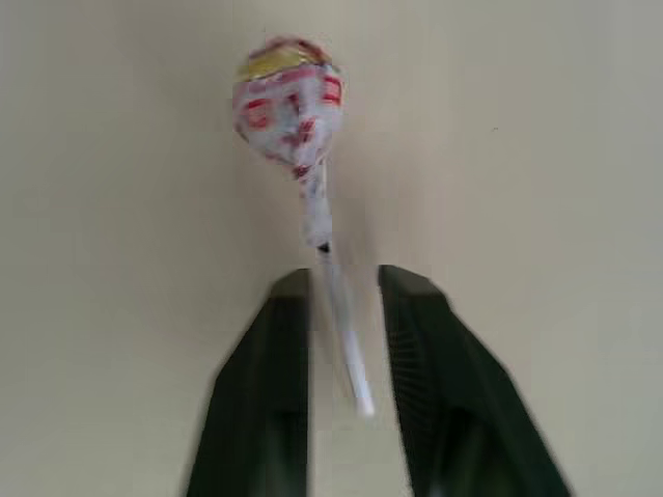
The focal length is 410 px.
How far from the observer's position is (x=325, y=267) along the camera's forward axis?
0.089m

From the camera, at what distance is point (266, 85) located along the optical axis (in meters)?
0.084

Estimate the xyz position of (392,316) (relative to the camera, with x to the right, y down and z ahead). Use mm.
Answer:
(12, 14, 83)

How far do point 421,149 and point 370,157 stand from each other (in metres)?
0.015

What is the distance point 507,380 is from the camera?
0.220 feet

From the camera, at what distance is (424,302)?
75mm

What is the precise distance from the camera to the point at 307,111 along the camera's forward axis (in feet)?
0.276

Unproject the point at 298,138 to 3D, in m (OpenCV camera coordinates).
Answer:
(-0.007, -0.023, 0.085)

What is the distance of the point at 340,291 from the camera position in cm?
8.9

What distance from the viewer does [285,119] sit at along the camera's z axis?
84 mm

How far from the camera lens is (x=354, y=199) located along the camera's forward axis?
0.347 feet

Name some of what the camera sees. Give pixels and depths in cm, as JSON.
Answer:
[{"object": "pink-wrapped lollipop", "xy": [286, 102], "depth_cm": 8.4}]
